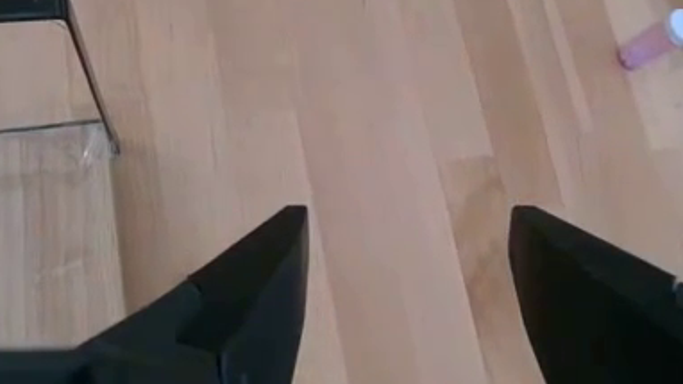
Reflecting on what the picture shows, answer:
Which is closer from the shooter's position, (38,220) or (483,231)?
(38,220)

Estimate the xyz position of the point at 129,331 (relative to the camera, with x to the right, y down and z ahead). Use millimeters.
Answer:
(-23, 15, 66)

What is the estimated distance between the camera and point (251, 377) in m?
0.079

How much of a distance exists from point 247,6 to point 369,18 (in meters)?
0.090

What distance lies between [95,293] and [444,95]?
0.268m

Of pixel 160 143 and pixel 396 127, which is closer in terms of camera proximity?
pixel 160 143

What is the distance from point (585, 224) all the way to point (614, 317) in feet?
1.291

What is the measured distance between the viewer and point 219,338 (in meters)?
0.066

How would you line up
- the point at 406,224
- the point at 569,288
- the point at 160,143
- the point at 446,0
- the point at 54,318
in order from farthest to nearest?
the point at 446,0 > the point at 406,224 > the point at 160,143 > the point at 54,318 > the point at 569,288

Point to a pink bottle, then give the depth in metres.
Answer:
(662, 36), 0.429 metres

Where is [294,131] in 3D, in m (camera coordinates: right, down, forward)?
(-0.032, -0.042, 0.396)

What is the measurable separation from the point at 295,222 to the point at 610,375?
0.054 meters

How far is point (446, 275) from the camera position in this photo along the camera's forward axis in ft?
1.325

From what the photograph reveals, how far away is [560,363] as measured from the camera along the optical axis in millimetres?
89

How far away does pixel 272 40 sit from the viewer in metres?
0.404

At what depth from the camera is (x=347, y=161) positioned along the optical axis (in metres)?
0.401

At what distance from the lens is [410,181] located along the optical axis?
410mm

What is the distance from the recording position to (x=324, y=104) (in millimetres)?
405
